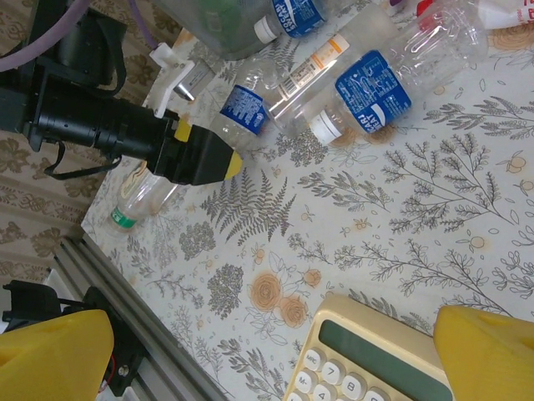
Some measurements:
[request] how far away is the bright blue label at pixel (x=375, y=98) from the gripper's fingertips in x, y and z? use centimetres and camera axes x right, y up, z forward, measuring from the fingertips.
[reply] (9.2, 12.5, 19.0)
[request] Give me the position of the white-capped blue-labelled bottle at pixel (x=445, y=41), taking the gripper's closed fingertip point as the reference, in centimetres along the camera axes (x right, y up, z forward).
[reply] (16.8, 18.8, 21.6)
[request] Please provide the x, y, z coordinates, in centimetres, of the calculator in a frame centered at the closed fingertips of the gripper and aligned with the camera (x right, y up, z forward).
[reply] (7.0, -8.4, 15.7)
